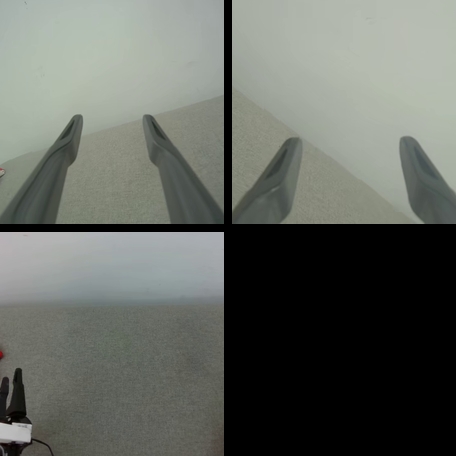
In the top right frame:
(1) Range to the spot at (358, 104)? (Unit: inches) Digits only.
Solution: 24.9
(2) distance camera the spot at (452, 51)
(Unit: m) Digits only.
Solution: 0.587
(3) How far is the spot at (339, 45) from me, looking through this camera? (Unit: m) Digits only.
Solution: 0.577
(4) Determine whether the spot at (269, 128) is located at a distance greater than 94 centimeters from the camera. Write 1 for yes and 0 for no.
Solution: 0
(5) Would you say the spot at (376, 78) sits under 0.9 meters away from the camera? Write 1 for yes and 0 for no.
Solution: 1
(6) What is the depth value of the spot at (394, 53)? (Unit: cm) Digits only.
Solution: 58.7
